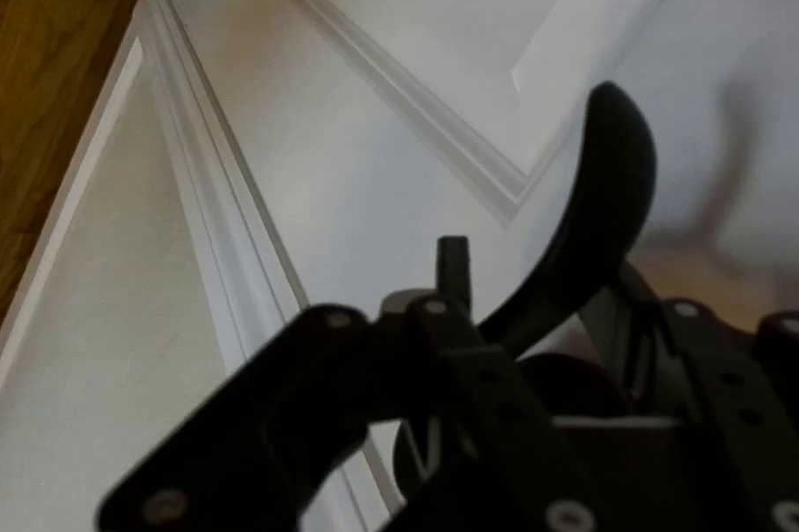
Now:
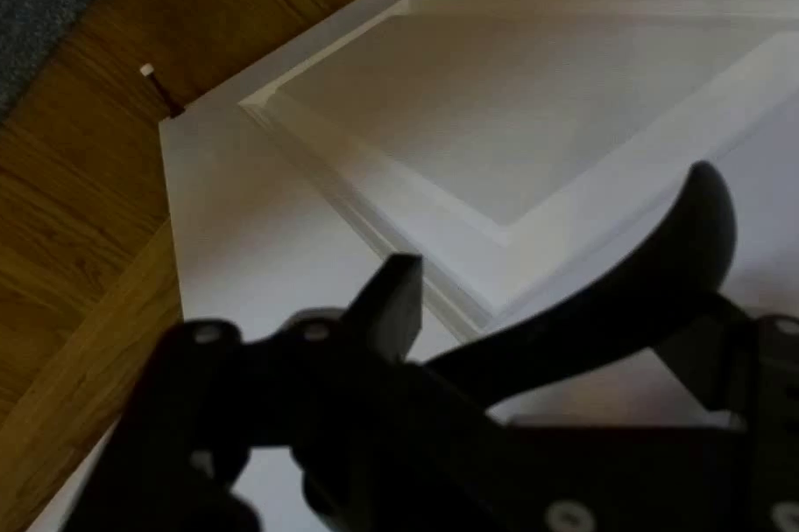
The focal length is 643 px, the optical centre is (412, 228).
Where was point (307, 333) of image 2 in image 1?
on the gripper
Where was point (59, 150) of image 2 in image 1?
out of view
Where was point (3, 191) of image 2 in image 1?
out of view
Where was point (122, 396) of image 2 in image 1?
[51, 177]
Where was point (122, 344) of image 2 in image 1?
[28, 121]
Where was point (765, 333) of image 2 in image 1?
on the gripper
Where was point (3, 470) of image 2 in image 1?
out of view
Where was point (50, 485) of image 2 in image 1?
[12, 271]
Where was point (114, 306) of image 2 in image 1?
[1, 79]
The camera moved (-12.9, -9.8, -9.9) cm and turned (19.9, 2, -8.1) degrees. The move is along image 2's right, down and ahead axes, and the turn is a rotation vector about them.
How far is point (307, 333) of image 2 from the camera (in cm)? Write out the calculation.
Match in image 1: it moves with the camera, so can't triangulate
Estimated depth ≈ 11.7 cm
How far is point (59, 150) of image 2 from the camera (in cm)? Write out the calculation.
Match in image 1: out of view, so can't triangulate
Estimated depth ≈ 92.4 cm
